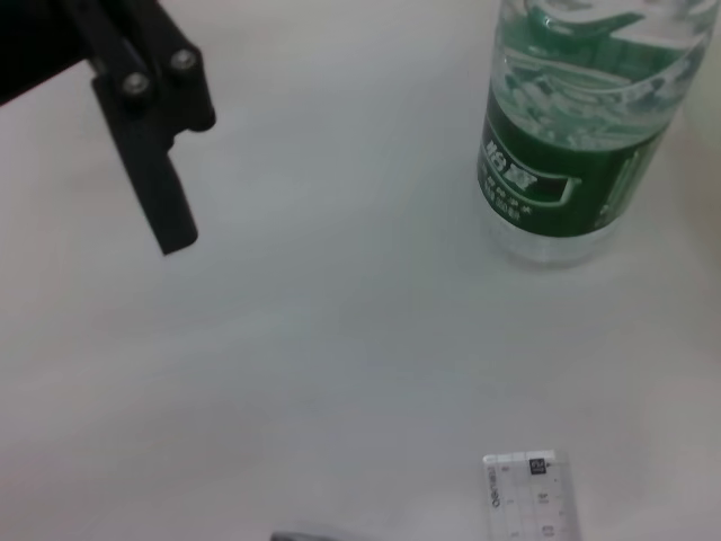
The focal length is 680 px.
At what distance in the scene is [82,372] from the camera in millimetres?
270

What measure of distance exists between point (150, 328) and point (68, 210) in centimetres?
7.3

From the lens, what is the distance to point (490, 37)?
33.4cm

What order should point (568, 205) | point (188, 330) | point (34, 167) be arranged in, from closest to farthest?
point (568, 205) < point (188, 330) < point (34, 167)

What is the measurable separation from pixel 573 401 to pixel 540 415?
0.53 inches

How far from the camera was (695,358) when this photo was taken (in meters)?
0.256

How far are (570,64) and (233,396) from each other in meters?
0.166

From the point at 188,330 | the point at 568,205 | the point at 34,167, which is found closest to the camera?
the point at 568,205

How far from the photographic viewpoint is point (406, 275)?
27.9 cm

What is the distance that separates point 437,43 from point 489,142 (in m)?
0.120

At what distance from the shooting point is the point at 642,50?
0.179 metres

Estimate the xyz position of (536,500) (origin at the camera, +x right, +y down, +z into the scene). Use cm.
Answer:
(5.8, 7.9, 23.8)

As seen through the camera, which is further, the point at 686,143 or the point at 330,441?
the point at 686,143

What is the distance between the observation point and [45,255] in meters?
0.295

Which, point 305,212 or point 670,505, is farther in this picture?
point 305,212

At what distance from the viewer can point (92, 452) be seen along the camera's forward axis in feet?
0.839

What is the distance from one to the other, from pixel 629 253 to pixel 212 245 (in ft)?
0.566

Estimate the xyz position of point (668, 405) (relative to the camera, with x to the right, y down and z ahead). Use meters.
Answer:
(0.109, 0.048, 0.249)

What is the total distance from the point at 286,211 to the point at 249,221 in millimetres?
17

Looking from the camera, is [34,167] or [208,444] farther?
[34,167]

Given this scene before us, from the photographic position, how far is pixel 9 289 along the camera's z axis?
289 millimetres

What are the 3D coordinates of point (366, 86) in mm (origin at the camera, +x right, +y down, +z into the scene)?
(-1, -88, 325)

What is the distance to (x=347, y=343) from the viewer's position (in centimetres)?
26.8
